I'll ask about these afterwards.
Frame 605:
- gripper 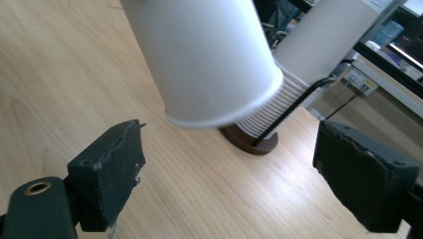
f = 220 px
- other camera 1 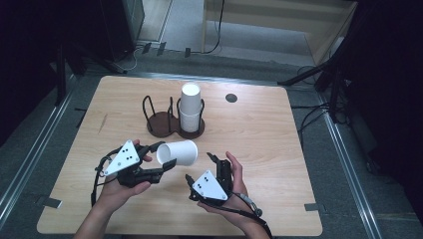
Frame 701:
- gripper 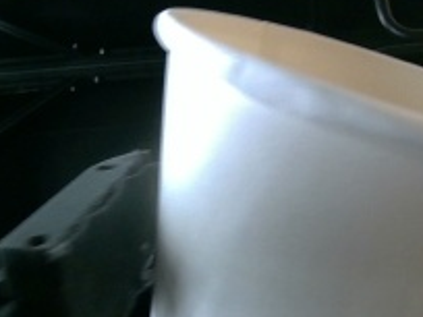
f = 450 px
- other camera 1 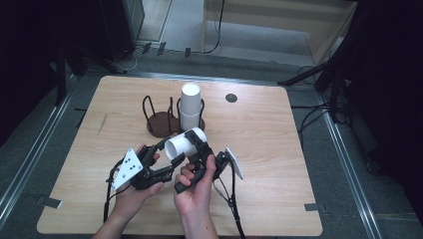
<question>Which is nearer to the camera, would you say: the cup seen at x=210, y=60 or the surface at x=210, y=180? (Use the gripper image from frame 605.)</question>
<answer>cup seen at x=210, y=60</answer>
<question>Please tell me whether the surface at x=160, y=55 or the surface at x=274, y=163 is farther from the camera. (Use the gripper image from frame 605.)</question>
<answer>surface at x=274, y=163</answer>
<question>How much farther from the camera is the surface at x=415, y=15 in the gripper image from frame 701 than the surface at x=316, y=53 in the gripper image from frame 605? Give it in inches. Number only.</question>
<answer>40.8</answer>
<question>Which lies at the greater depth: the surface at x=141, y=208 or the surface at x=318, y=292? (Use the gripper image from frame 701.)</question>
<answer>surface at x=141, y=208</answer>
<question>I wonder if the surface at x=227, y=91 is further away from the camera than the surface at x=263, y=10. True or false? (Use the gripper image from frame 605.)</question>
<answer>False.</answer>
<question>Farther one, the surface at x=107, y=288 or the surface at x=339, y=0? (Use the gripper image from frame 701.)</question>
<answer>surface at x=339, y=0</answer>
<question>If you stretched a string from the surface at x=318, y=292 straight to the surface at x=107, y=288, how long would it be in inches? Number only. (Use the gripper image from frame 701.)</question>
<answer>1.4</answer>
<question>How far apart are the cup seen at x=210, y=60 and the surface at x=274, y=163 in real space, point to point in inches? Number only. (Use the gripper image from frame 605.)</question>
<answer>9.3</answer>
